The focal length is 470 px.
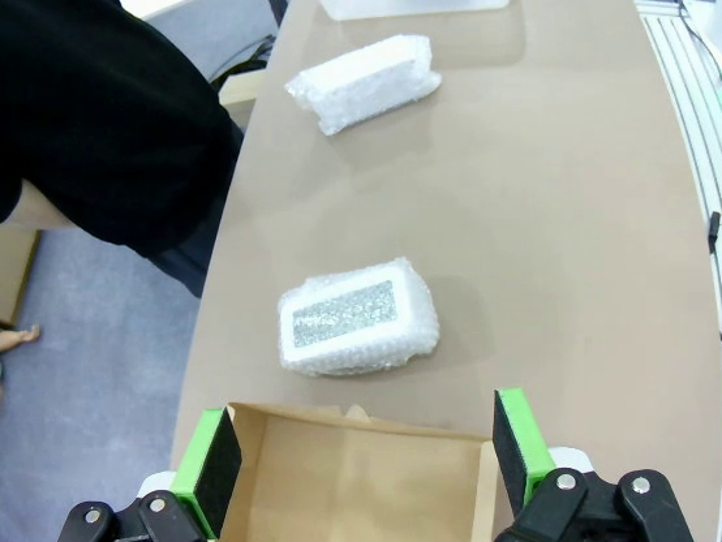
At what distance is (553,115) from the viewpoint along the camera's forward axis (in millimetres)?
536

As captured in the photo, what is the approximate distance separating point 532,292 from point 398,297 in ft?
0.48

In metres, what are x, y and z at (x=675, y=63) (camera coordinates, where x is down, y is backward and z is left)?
(-0.381, -0.669, -0.573)

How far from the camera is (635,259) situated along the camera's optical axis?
44.4 cm

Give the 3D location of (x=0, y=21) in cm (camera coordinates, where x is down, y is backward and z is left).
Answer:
(-28.5, -36.7, 40.6)

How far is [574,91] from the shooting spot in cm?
54.1

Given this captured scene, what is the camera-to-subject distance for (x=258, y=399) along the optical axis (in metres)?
0.50

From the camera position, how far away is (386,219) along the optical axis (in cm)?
54.2

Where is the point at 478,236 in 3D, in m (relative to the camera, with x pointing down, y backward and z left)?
(-0.038, -0.503, -0.128)

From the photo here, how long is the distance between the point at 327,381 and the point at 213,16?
2.62m

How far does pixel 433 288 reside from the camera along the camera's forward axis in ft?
1.63

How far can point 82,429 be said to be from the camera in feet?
5.51

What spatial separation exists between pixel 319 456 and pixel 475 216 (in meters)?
0.31

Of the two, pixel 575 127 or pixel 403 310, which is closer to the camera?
pixel 403 310

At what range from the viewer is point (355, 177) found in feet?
1.89

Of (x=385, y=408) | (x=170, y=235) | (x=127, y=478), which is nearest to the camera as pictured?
(x=385, y=408)

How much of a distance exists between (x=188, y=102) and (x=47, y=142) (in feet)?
0.79

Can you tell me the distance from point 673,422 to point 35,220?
0.85 meters

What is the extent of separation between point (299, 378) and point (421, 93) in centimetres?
38.5

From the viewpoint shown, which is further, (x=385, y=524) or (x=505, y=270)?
(x=505, y=270)

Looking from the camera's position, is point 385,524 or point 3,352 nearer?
point 385,524

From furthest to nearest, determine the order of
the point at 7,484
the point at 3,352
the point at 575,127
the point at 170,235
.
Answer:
the point at 3,352, the point at 7,484, the point at 170,235, the point at 575,127

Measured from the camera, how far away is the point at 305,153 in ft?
2.02
